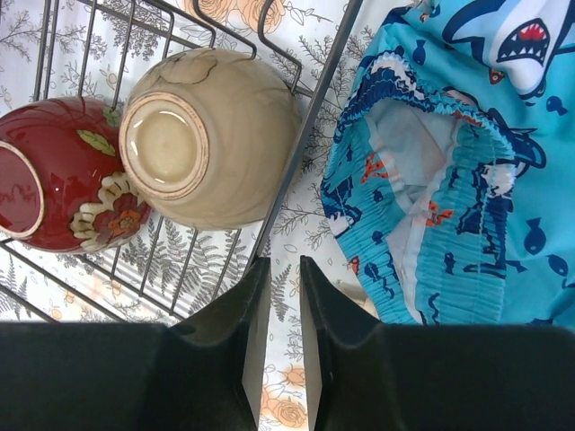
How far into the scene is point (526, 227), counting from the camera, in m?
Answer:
about 0.169 m
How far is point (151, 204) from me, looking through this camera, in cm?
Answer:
about 19.7 cm
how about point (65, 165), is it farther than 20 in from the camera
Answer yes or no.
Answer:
no
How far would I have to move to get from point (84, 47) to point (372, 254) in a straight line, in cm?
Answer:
about 26.7 cm
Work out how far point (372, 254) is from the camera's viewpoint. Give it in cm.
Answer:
about 22.0 cm
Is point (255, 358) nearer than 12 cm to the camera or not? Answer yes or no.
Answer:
yes
